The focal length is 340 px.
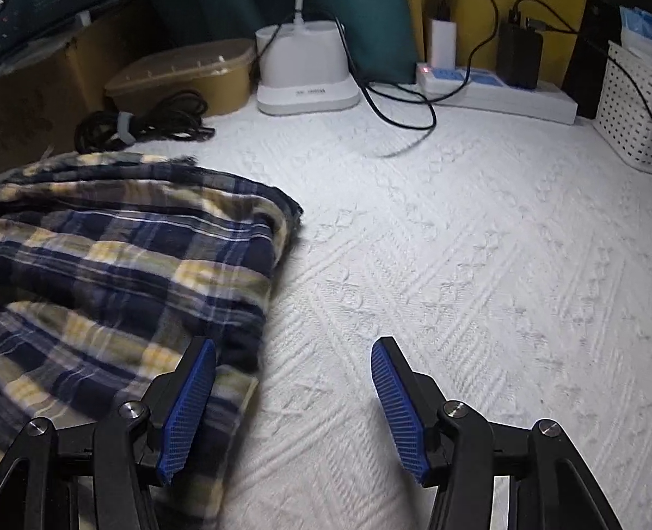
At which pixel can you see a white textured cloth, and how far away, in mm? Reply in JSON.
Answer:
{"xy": [487, 268], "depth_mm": 176}

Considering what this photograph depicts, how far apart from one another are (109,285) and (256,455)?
100mm

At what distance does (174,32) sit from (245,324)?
389mm

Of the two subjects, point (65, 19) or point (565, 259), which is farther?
point (65, 19)

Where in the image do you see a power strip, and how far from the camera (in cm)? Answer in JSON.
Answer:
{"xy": [498, 91], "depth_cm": 28.6}

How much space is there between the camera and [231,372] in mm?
125

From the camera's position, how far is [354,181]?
0.748ft

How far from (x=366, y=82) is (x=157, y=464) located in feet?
1.229

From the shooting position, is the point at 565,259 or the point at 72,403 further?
the point at 565,259

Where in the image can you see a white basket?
(639, 113)

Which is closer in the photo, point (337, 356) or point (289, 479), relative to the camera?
point (289, 479)

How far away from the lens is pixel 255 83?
0.331 m

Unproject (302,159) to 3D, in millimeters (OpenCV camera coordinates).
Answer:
(-17, -80, 248)

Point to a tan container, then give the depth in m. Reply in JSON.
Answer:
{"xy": [188, 77], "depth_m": 0.271}

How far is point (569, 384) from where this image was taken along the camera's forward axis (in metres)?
0.128

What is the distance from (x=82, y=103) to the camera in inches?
9.64

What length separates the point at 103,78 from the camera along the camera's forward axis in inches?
10.53

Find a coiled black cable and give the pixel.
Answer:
(145, 121)

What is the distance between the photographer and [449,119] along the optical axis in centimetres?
28.6

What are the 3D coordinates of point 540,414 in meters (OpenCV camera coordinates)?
(0.101, 0.068, 0.122)

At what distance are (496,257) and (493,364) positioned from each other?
68 millimetres

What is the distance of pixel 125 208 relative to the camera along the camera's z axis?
16.1cm
